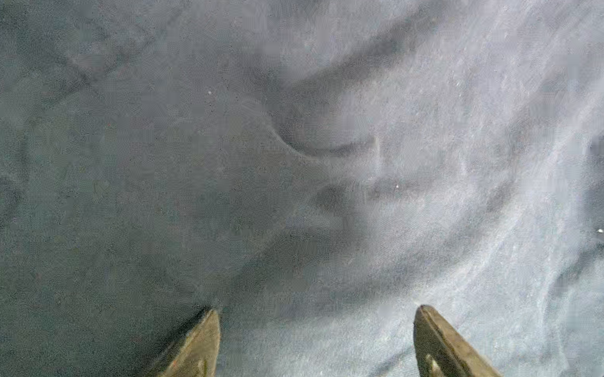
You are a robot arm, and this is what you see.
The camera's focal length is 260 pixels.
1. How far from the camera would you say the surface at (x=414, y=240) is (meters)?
Looks like 0.131 m.
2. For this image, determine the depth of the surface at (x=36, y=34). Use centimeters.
Roughly 7.7 cm.
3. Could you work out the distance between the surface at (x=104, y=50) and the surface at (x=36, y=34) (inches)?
Roughly 0.6 in in a straight line.
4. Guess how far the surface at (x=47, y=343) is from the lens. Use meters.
The camera is 0.084 m from the surface at (x=47, y=343).
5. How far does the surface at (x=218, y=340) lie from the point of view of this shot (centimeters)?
It's about 9.5 cm away.
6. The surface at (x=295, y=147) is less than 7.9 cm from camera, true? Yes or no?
No
